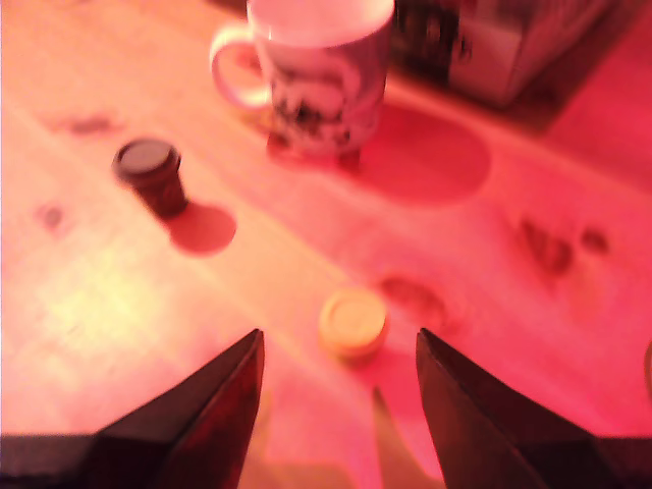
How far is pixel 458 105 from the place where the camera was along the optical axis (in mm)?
337

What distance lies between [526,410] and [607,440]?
0.102 ft

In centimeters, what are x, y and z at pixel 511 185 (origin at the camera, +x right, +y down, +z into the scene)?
(11.2, -3.6, 28.9)

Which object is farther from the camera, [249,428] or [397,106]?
[397,106]

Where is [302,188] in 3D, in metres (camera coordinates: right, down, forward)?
(-0.019, -0.036, 0.297)

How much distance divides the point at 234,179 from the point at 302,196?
0.048 m

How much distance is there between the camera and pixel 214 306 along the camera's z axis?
249mm

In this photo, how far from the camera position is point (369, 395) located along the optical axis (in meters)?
0.216

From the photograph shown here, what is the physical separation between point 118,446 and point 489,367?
194 millimetres

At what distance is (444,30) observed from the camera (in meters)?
0.309

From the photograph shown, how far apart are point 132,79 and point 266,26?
0.582 ft

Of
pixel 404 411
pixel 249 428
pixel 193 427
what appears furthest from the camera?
pixel 404 411

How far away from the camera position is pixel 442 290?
248 millimetres

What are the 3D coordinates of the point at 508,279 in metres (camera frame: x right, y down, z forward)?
(0.095, 0.019, 0.250)

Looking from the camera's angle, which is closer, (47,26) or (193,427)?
(193,427)

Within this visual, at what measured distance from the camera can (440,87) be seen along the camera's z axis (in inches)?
13.81

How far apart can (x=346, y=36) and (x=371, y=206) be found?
9.7 cm

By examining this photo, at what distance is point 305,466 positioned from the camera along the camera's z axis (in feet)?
0.656

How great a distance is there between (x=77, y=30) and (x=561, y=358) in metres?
0.476

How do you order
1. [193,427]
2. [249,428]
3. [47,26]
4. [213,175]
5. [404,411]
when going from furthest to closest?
[47,26] → [213,175] → [404,411] → [249,428] → [193,427]

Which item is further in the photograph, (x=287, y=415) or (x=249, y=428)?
(x=287, y=415)

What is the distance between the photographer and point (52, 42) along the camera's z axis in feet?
1.379

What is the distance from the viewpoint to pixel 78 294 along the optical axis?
257mm
